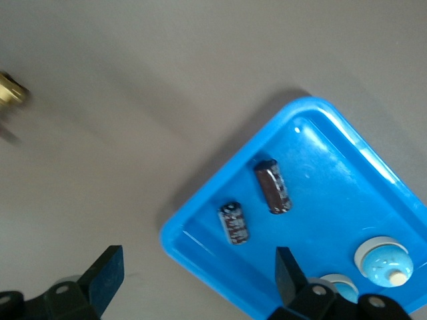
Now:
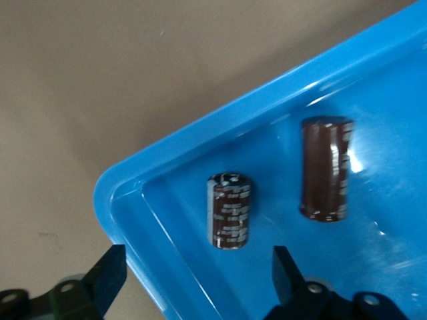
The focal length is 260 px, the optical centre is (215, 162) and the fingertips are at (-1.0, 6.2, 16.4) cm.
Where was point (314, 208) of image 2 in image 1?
[274, 208]
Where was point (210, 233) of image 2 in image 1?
[228, 238]
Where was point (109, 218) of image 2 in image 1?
[173, 251]
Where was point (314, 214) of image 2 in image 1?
[276, 211]
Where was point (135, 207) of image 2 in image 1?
[183, 239]
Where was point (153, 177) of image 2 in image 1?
[188, 219]
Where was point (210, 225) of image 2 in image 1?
[227, 234]
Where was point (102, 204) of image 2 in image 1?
[167, 245]
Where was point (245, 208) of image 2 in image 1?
[241, 220]
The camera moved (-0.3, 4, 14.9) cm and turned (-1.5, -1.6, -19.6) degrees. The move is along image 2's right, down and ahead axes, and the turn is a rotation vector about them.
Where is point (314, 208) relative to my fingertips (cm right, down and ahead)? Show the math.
In image 1: (274, 208)
Lens distortion: small
Corrected for the turn = (274, 208) rotated by (1.5, 1.6, 19.6) degrees = (263, 220)
Parallax in x = 263 - 314 = -51 px
Pixels from centre = 263 - 215 = 48 px
Depth = (focal length * move right - pixels from centre * move ahead) / parallax = (260 * (-0.3) - 48 * 14.9) / (-51) = (-78 - 715.2) / (-51) = -793.2 / (-51) = 15.6 cm
Right of the camera = (x - centre x) * depth / focal length = (314 - 215) * 15.6 / 260 = 5.9 cm
Down from the camera = (y - centre y) * depth / focal length = (208 - 162) * 15.6 / 260 = 2.8 cm
From the fingertips = (right, down, depth) - fingertips = (5.9, 2.8, 15.6) - (-1.0, 6.2, 16.4) = (6.9, -3.4, -0.8) cm
If I closed now, would that point be between the fingertips? no
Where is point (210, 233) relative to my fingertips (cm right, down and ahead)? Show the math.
In image 1: (228, 238)
Lens distortion: small
Corrected for the turn = (228, 238) rotated by (1.5, 1.6, 19.6) degrees = (210, 232)
Parallax in y = 232 - 233 = -1 px, too small to triangulate
Depth ~ 17.3 cm
Right of the camera = (x - centre x) * depth / focal length = (210 - 215) * 17.3 / 260 = -0.3 cm
Down from the camera = (y - centre y) * depth / focal length = (233 - 162) * 17.3 / 260 = 4.7 cm
From the fingertips = (right, down, depth) - fingertips = (-0.3, 4.7, 17.3) - (-1.0, 6.2, 16.4) = (0.7, -1.5, 0.9) cm
If I closed now, would that point be between the fingertips? maybe
